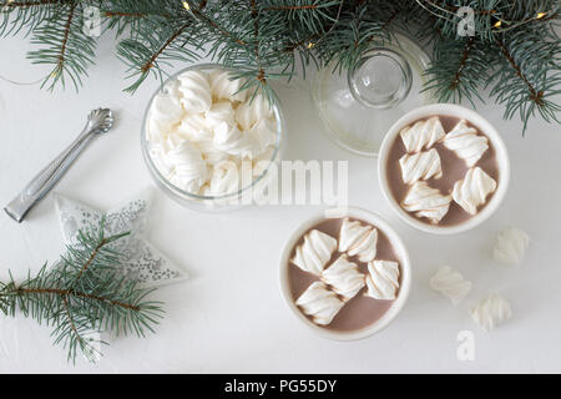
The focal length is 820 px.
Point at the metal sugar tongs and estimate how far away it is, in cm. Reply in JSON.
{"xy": [59, 165], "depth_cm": 65.5}
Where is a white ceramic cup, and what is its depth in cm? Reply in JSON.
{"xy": [397, 249], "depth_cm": 60.6}
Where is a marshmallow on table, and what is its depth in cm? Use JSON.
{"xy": [491, 312], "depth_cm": 64.1}
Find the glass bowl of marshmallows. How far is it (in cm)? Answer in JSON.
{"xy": [211, 139], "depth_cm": 61.5}
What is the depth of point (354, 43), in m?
0.59
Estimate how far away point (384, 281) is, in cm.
59.6
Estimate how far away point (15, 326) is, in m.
0.65
